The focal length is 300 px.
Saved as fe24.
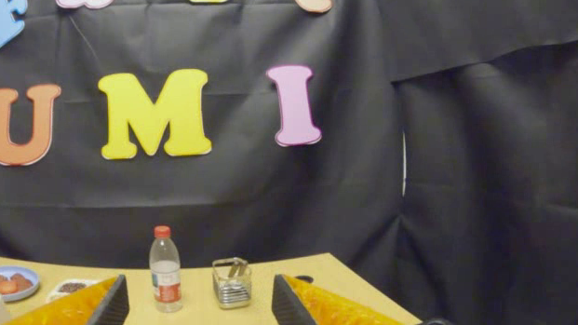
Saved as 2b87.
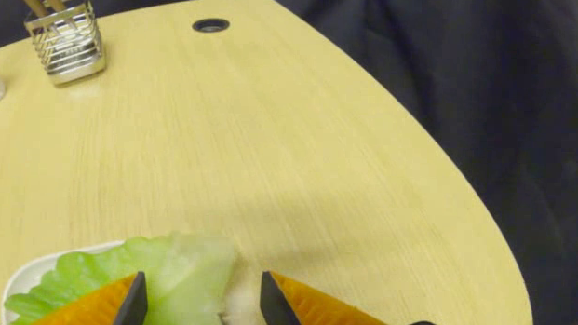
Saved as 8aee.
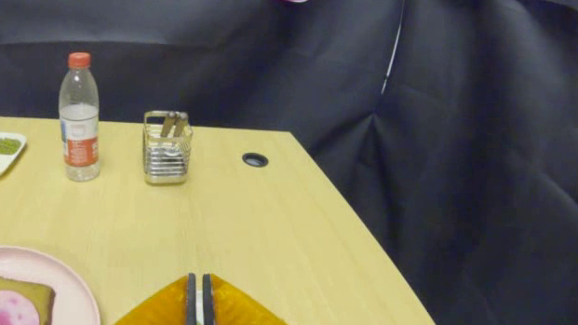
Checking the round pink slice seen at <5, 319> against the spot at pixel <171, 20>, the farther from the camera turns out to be the spot at pixel <171, 20>.
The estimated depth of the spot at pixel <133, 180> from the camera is 46.2 cm.
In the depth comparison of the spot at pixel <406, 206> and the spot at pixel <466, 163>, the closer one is the spot at pixel <466, 163>.
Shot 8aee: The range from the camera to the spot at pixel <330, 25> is 81.9 cm.
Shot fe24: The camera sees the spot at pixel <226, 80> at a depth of 92.8 cm.
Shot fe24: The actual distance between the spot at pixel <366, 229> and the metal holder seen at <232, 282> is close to 64.7 cm.
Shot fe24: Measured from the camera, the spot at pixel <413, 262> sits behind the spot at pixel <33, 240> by 34.0 cm.
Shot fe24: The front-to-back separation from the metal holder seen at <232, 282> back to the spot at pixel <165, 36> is 24.1 cm.
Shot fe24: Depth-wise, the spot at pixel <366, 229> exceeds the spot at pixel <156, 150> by 22.4 cm.
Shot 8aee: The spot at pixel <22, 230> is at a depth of 27.3 cm.
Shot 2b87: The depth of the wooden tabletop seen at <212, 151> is 23.9 cm.
